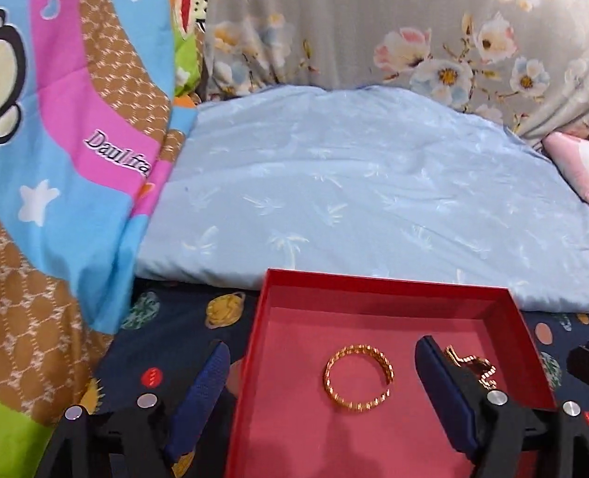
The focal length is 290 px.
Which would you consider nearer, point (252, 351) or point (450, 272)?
point (252, 351)

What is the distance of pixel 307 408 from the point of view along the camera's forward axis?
0.189 meters

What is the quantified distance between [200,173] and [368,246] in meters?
0.253

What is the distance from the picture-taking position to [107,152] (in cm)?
31.8

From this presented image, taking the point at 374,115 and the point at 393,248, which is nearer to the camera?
the point at 393,248

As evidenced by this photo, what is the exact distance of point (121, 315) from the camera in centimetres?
24.8

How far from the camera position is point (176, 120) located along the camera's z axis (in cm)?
49.1

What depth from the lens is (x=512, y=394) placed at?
6.99 inches

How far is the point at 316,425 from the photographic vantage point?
0.178 m

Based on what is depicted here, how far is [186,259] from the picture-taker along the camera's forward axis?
26.6 centimetres

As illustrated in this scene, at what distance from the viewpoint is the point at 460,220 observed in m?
0.345

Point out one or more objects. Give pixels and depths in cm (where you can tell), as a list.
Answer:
- open gold bangle [357, 383]
- bed [366, 202]: 35.9 cm
- red box [273, 314]: 25.6 cm
- monkey-print blanket [39, 146]

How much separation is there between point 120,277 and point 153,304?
0.045m

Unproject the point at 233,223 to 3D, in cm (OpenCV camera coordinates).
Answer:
(-6.6, -1.7, 30.7)

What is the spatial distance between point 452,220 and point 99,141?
0.495 metres

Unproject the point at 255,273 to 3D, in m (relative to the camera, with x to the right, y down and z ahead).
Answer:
(-0.036, 0.031, 0.260)

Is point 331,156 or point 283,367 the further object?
point 331,156

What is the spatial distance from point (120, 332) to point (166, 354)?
6.2 centimetres
